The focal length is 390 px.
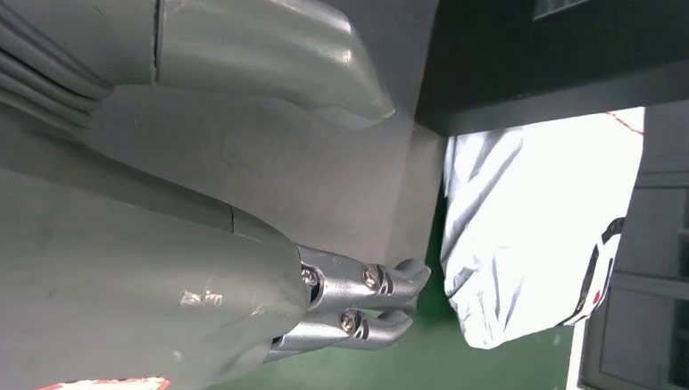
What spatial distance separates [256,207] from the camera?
0.804 ft

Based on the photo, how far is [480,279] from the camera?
344mm

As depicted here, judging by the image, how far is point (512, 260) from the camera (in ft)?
1.125

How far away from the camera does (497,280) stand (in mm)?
342

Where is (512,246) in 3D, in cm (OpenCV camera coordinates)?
(15.0, 4.6, 34.2)

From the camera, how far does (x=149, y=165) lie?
0.691 feet

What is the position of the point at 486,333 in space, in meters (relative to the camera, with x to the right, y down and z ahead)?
(0.129, 0.126, 0.346)

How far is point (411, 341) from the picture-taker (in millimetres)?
364

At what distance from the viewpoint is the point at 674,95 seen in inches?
8.44

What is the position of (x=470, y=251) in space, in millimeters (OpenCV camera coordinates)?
(113, 51, 344)

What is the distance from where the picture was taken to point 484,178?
13.23 inches

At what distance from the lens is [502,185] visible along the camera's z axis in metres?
0.329
